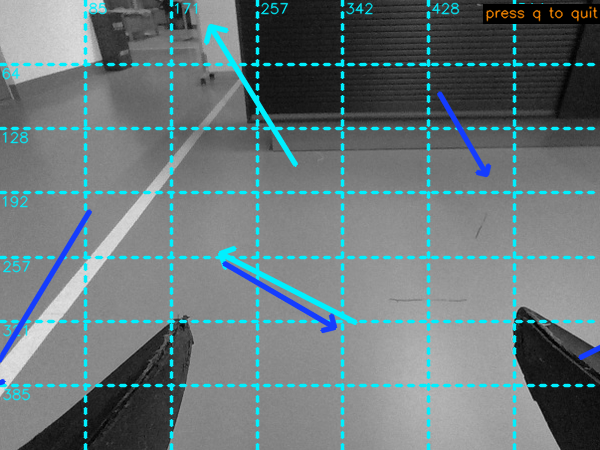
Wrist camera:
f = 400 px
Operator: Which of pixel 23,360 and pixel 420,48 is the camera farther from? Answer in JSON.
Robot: {"value": "pixel 420,48"}
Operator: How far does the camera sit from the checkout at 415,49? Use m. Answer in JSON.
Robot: {"value_m": 1.5}
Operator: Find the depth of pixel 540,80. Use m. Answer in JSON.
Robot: {"value_m": 1.5}
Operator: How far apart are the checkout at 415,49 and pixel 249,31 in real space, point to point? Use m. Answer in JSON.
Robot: {"value_m": 0.6}
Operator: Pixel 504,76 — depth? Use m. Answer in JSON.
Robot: {"value_m": 1.5}
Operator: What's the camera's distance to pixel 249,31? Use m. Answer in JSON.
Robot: {"value_m": 1.5}
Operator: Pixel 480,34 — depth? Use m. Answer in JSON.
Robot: {"value_m": 1.5}
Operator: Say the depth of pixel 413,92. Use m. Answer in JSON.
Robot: {"value_m": 1.6}
